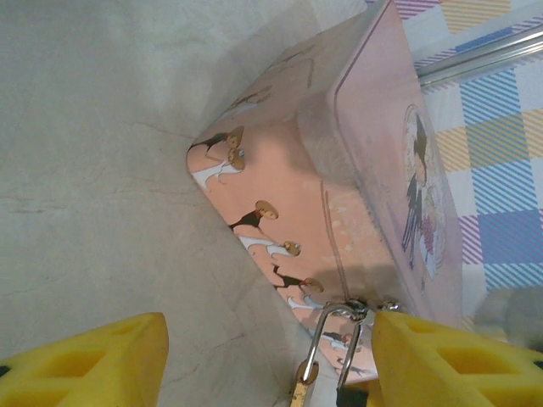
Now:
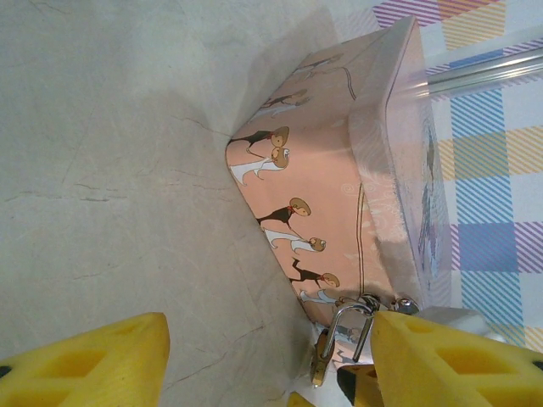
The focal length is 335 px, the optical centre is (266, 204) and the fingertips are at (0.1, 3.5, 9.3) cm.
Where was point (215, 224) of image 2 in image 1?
[178, 230]
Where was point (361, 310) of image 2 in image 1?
[347, 316]
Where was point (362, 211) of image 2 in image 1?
[329, 210]
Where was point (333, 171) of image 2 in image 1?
[290, 170]
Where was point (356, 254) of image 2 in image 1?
[333, 257]
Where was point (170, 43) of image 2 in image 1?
[113, 47]
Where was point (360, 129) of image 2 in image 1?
[308, 122]
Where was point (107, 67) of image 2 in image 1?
[37, 74]
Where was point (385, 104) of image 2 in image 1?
[335, 92]
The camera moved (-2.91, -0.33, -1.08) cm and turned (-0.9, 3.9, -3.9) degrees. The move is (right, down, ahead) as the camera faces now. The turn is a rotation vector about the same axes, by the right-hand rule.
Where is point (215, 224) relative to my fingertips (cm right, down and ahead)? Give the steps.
In image 1: (178, 230)
Lens distortion: small
Corrected for the turn = (178, 230) rotated by (0.9, -3.9, 3.9) degrees = (152, 218)
Disparity in x = 152 - 215 = -63 px
Pixels from centre = 152 - 266 = -114 px
Depth = (focal length × move right - pixels from centre × move ahead) / disparity = (335 × (-2.91) - (-114) × (-1.08)) / (-63) = (-974.85 - 123.12) / (-63) = -1097.97 / (-63) = 17.4 cm
Right of the camera = (x - centre x) × depth / focal length = (215 - 266) × 17.4 / 335 = -2.6 cm
Down from the camera = (y - centre y) × depth / focal length = (224 - 204) × 17.4 / 335 = 1.0 cm
From the fingertips = (right, down, depth) - fingertips = (-2.6, 1.0, 17.4) - (0.1, 3.5, 9.3) = (-2.7, -2.5, 8.1) cm
If I closed now, would that point be between the fingertips? no
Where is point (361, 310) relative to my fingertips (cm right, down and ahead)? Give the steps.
In image 1: (347, 316)
Lens distortion: small
Corrected for the turn = (347, 316) rotated by (0.9, -3.9, 3.9) degrees = (315, 313)
Disparity in x = 315 - 361 = -46 px
Pixels from centre = 315 - 266 = 49 px
Depth = (focal length × move right - pixels from centre × move ahead) / disparity = (335 × (-2.91) - 49 × (-1.08)) / (-46) = (-974.85 - (-52.92)) / (-46) = -921.93 / (-46) = 20.0 cm
Right of the camera = (x - centre x) × depth / focal length = (361 - 266) × 20.0 / 335 = 5.7 cm
Down from the camera = (y - centre y) × depth / focal length = (310 - 204) × 20.0 / 335 = 6.3 cm
From the fingertips = (right, down, depth) - fingertips = (5.7, 6.3, 20.0) - (0.1, 3.5, 9.3) = (5.6, 2.8, 10.7) cm
If I closed now, would that point be between the fingertips? no
